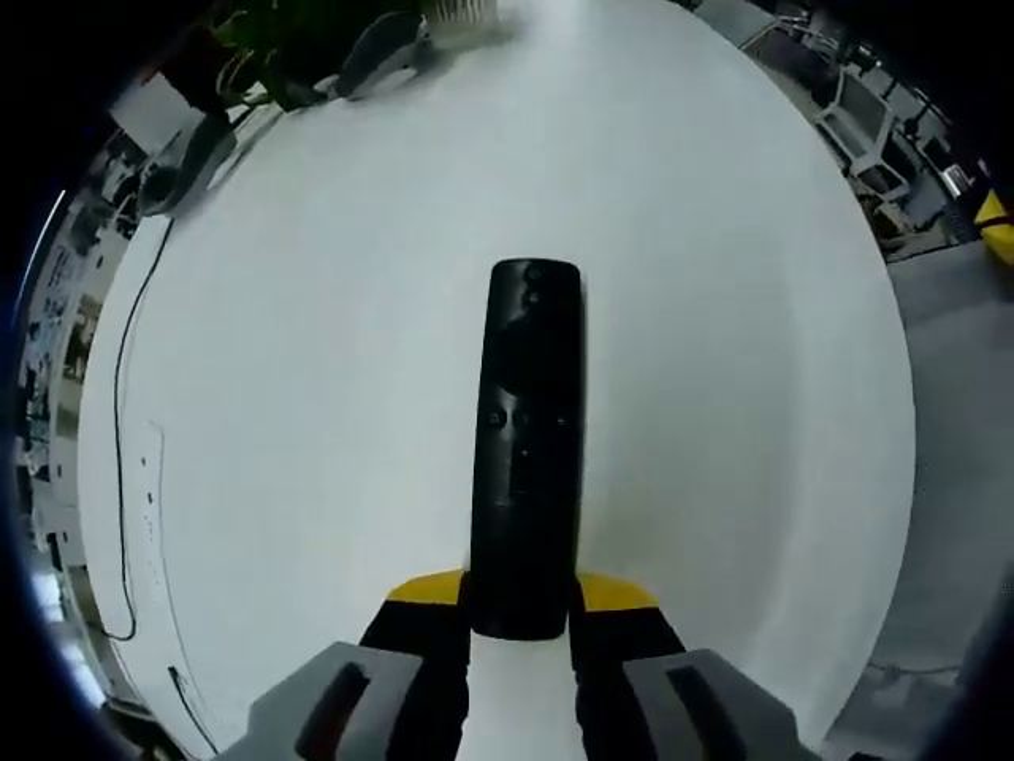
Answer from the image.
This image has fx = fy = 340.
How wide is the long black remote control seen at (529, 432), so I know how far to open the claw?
about 1.5 inches
